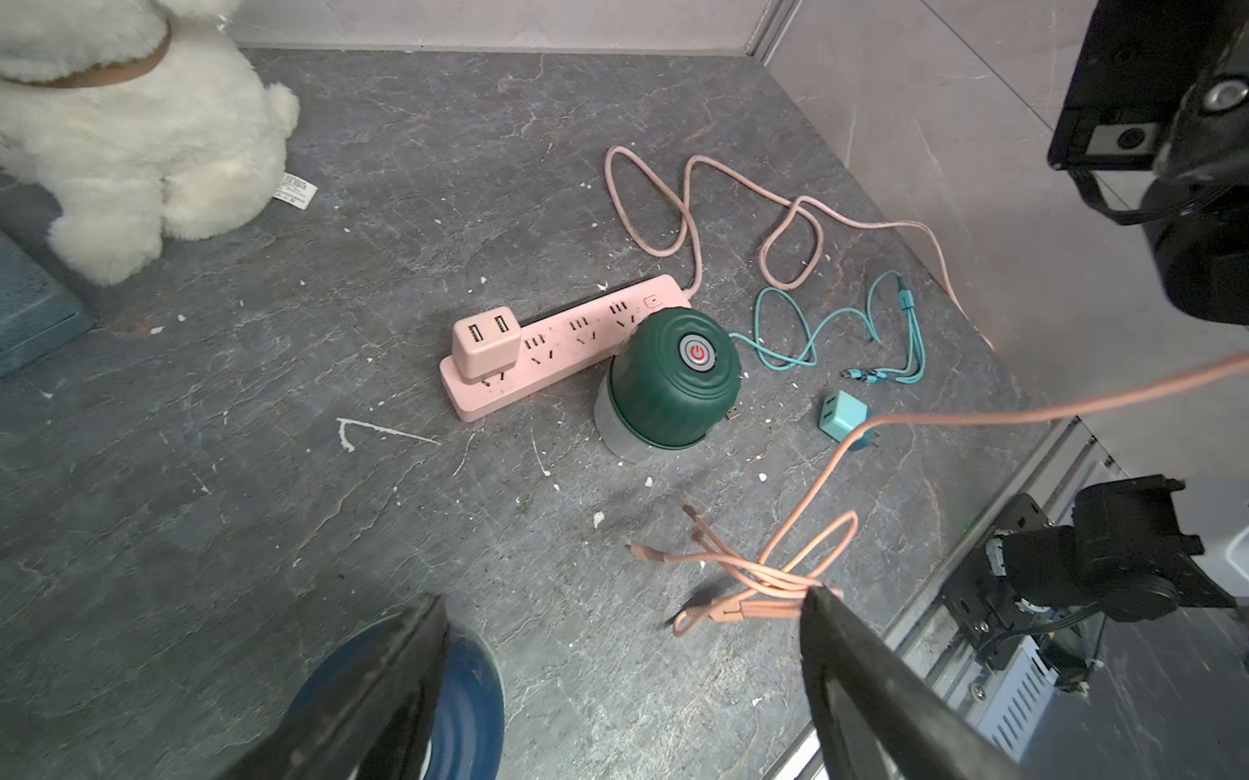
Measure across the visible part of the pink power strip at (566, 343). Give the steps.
Real size: about 4.9 cm
Opposite edges: (553, 315), (578, 370)
Size in pixels = sqrt((578 - 553)^2 + (370 - 315)^2) = 60 px
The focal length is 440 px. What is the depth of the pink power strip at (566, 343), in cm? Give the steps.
Depth = focal length * real size / size in pixels = 440 * 4.9 / 60 = 35.9 cm
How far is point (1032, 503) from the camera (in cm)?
47.9
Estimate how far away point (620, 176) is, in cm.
50.6
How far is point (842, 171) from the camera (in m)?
0.682
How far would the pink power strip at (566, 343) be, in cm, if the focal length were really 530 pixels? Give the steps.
Depth = focal length * real size / size in pixels = 530 * 4.9 / 60 = 43.3 cm
